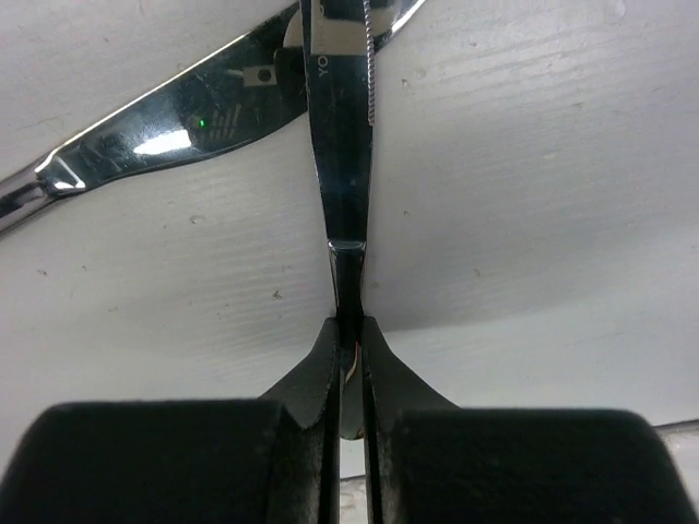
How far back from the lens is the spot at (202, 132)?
Approx. 4.4 inches

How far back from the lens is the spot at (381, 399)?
Approx. 3.2 inches

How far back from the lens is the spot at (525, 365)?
Approx. 6.4 inches

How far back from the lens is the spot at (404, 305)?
Approx. 5.7 inches

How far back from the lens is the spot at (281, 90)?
Approx. 4.2 inches

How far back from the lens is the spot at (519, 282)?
Approx. 5.5 inches

